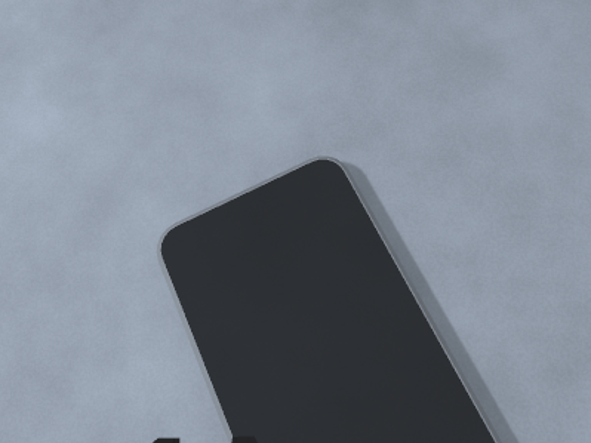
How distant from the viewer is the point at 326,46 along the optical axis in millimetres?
229

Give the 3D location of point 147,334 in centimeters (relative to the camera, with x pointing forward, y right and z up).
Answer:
(20.1, -4.9, -3.7)

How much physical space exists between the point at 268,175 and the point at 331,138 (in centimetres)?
2.6

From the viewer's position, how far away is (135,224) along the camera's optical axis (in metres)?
0.213

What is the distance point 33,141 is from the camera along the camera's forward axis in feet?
0.747

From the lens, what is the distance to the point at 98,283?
0.682 feet

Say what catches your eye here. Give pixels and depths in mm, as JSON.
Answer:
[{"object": "phone", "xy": [338, 365], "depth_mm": 185}]

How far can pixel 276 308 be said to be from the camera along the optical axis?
191mm

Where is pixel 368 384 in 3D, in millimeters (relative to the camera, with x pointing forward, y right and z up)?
(182, 22, -48)

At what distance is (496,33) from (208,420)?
0.564ft

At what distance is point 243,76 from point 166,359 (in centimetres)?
10.8

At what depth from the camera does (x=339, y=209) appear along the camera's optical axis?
0.199m

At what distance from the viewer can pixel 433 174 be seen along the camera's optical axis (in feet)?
0.686

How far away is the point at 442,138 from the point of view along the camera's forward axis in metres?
0.213
